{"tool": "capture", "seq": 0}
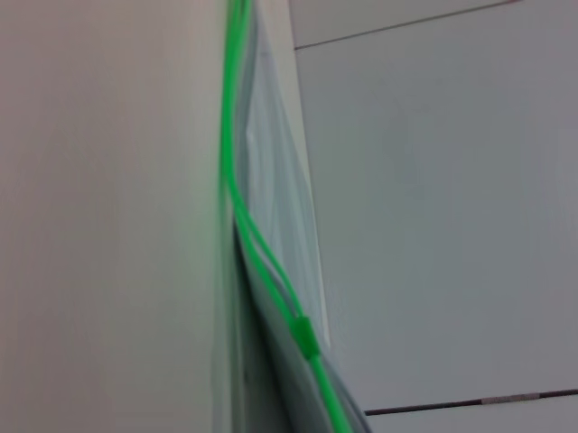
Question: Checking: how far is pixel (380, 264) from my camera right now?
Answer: about 47.8 cm

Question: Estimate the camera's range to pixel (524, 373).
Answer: about 43.0 cm

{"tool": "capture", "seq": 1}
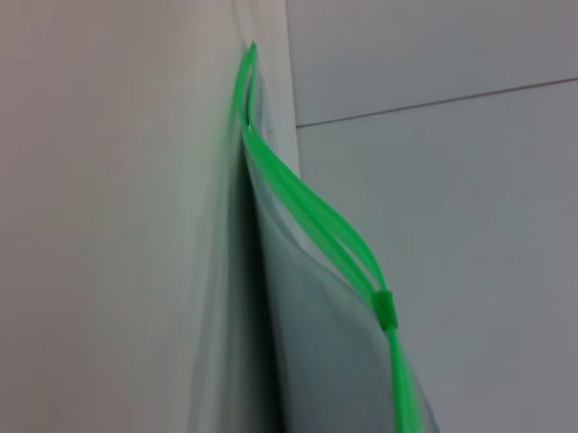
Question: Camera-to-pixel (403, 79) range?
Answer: about 58.8 cm

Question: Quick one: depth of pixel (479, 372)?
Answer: about 44.3 cm

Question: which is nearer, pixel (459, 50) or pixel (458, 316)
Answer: pixel (458, 316)

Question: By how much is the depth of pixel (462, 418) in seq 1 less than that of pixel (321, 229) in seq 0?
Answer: 6.5 cm

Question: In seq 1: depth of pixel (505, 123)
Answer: about 54.8 cm

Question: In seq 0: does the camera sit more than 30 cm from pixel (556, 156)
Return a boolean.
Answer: true

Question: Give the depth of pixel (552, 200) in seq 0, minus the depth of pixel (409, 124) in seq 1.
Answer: -8.9 cm

